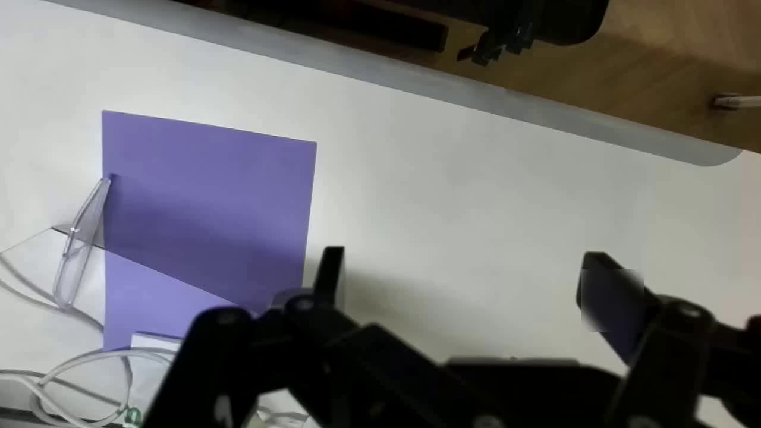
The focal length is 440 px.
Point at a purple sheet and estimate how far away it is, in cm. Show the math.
Position in the image: (210, 201)
Edge pixels: (104, 230), (307, 228)
Apparent size = √((307 - 104)² + (230 - 228)²) = 203 px
Physical size ≈ 25.9 cm
Depth = focal length · physical size / apparent size = 440 · 25.9 / 203 = 56.1 cm
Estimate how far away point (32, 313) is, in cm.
58.8
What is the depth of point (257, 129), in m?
0.542
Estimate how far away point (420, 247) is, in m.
0.603
